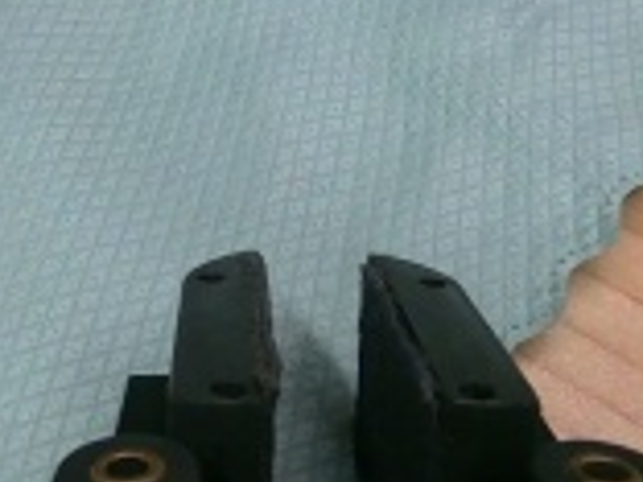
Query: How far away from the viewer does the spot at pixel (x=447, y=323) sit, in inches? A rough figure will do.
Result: 3 in
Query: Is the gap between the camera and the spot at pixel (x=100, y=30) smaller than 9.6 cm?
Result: no
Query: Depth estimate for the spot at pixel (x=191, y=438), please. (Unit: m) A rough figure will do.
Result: 0.07 m
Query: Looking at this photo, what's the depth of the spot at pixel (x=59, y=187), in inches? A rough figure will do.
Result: 5 in
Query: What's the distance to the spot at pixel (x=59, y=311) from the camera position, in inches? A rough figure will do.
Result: 4 in
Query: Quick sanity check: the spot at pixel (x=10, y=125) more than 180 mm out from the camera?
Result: no
